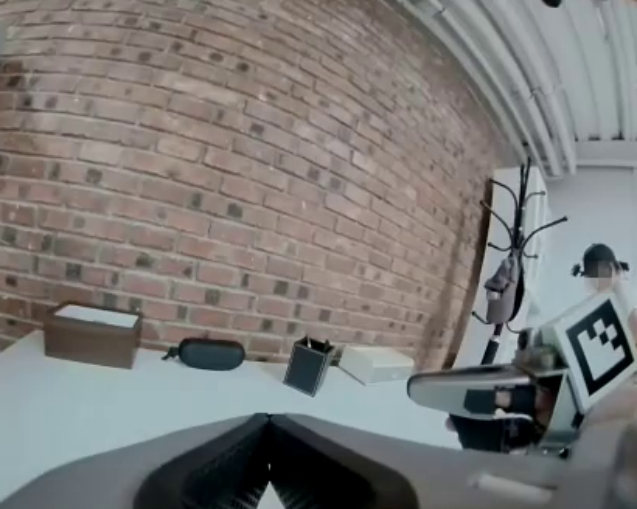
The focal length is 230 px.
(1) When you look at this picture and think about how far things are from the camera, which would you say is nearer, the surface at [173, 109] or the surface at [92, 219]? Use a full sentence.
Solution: Of the surface at [173, 109] and the surface at [92, 219], the lower depth value goes to the surface at [92, 219].
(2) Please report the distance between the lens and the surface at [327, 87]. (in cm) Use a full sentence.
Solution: From where the picture was taken, the surface at [327, 87] is about 72.9 cm away.
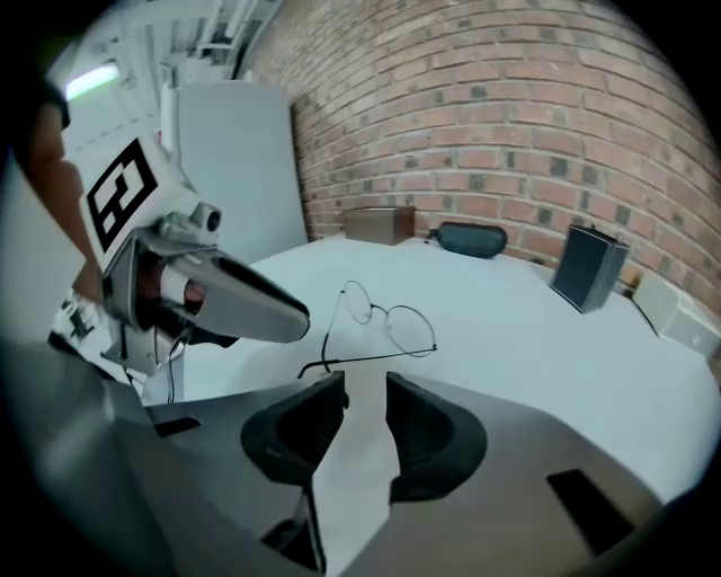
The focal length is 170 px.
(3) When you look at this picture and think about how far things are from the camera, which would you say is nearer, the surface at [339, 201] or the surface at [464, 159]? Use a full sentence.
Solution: Of the surface at [339, 201] and the surface at [464, 159], the lower depth value goes to the surface at [464, 159].
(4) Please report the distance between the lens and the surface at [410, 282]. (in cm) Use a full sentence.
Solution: From where the picture was taken, the surface at [410, 282] is about 28.4 cm away.
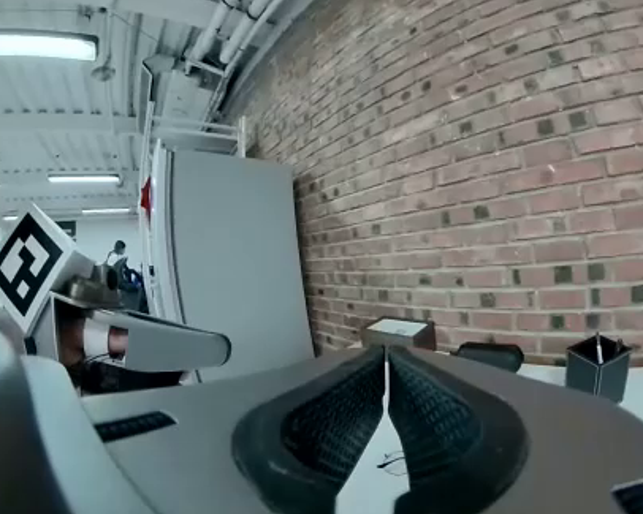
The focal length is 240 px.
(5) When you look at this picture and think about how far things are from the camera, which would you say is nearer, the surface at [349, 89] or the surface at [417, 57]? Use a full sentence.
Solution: Of the surface at [349, 89] and the surface at [417, 57], the lower depth value goes to the surface at [417, 57].
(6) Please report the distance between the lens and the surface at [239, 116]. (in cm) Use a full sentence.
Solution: From where the picture was taken, the surface at [239, 116] is about 176.0 cm away.
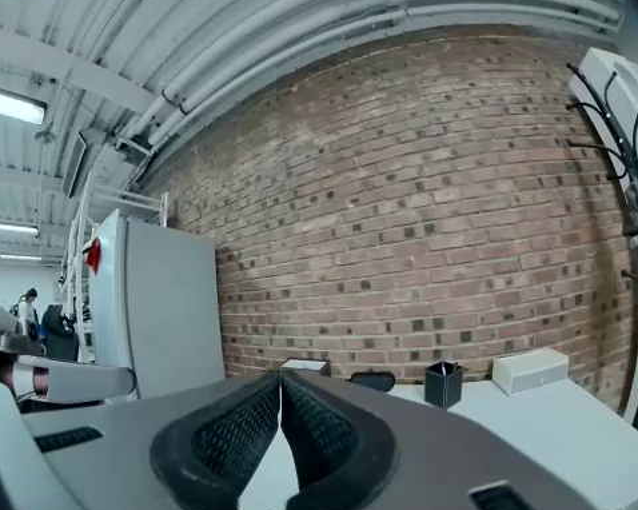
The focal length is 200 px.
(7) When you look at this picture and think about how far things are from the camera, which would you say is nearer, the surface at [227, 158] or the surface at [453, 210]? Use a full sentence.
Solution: Of the surface at [227, 158] and the surface at [453, 210], the lower depth value goes to the surface at [453, 210].
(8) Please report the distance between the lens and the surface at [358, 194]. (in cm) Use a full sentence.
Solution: From where the picture was taken, the surface at [358, 194] is about 86.4 cm away.
